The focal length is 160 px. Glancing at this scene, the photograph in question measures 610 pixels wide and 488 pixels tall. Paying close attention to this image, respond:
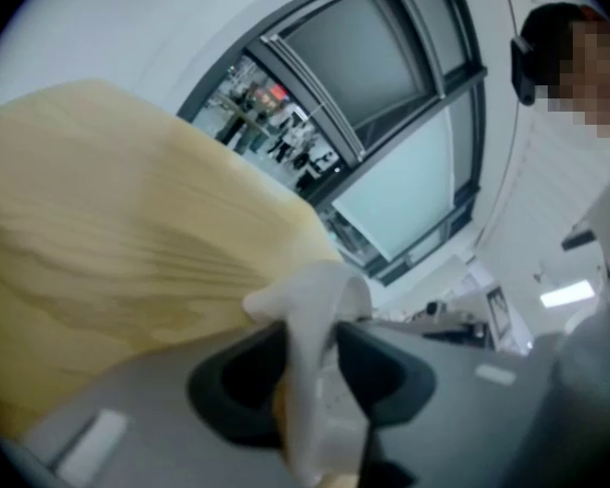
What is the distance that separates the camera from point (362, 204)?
1333mm

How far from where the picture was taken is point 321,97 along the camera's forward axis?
24.57 inches

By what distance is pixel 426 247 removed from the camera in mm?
2467

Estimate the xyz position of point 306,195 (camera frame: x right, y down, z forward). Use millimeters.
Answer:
(11, -355, 1169)

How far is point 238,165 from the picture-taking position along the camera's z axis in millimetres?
292

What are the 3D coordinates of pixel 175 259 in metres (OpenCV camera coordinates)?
(-0.094, 0.012, 0.103)

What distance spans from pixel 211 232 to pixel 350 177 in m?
1.01

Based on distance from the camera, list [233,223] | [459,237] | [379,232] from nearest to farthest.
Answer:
[233,223] < [379,232] < [459,237]

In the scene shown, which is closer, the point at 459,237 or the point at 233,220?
the point at 233,220

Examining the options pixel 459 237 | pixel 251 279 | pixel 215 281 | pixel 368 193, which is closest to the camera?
pixel 215 281

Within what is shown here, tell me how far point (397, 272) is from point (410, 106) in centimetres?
270.8

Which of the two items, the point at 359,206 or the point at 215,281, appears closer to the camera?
the point at 215,281

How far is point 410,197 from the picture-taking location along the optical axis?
1.44 m

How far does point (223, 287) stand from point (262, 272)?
2.01 inches

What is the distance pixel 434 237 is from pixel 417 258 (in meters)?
0.51

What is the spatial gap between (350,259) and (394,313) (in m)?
1.56

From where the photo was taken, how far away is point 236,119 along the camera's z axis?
1251 millimetres

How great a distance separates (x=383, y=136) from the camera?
856mm

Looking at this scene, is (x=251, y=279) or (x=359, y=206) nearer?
(x=251, y=279)

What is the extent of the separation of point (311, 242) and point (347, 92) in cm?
112.7

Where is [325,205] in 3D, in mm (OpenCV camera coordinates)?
(136, -263, 1088)

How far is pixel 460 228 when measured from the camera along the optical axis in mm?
2358

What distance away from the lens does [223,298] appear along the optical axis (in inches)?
4.58
